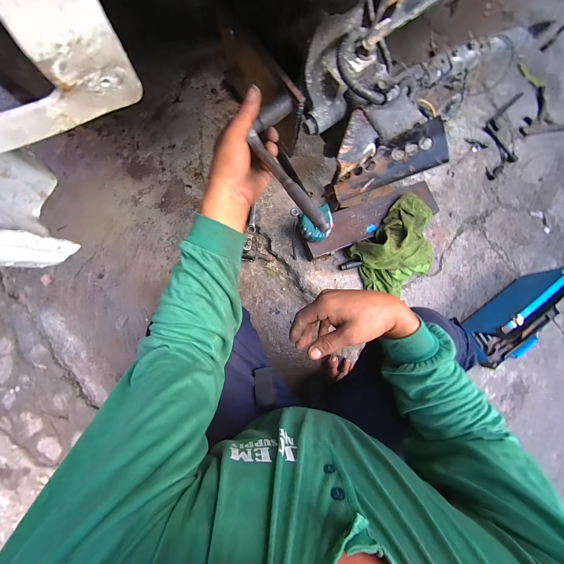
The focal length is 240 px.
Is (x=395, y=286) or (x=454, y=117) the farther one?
(x=454, y=117)

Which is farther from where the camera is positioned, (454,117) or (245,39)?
(454,117)

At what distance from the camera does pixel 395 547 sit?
0.576ft

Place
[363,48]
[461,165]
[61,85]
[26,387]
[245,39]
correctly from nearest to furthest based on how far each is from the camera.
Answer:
1. [61,85]
2. [363,48]
3. [245,39]
4. [26,387]
5. [461,165]

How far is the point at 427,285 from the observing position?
2.645 feet

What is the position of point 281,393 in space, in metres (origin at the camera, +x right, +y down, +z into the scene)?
(-0.001, 0.218, 0.471)

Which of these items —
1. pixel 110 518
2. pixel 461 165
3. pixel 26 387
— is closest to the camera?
pixel 110 518

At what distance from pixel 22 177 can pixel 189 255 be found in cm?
26.9

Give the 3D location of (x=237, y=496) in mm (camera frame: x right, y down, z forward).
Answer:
(-35, 165, 187)

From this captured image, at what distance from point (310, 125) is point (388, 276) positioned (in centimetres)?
53.2

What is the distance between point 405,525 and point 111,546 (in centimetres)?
20.8

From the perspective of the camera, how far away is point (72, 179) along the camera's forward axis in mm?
763

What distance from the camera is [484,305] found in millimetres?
822

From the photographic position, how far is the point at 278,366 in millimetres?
720

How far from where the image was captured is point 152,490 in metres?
0.166

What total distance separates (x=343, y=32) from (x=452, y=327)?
1.507 ft

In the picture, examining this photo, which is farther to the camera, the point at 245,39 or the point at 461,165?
the point at 461,165

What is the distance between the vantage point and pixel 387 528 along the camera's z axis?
0.615 ft

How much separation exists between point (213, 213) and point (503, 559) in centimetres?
40.3

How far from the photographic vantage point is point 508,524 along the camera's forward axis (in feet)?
0.680

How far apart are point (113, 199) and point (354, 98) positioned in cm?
77.2

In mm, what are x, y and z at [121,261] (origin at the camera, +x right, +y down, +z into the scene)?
(-492, -61, 740)

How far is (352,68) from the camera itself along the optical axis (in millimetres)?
295
